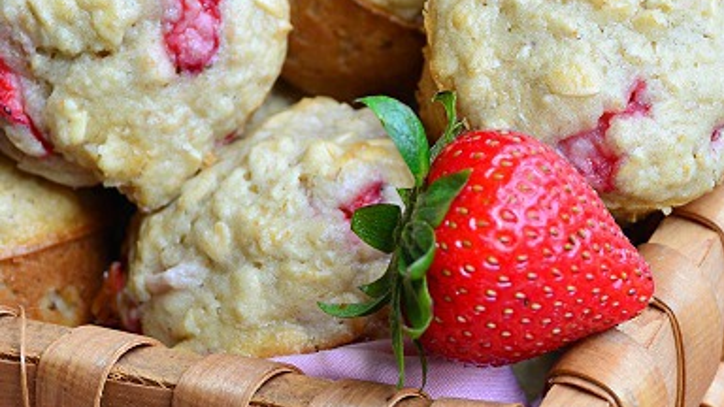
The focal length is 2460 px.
What is the longest dimension of the green strawberry calyx at pixel <406, 225>? Report lengths in cm.
4 centimetres
Looking at the picture, what's the actual width of the whole strawberry at pixel <493, 247>? Report lengths in cm.
3 centimetres
What distance is the mini muffin at pixel <606, 42> from the camera at? Report lengths in cm.
33 centimetres
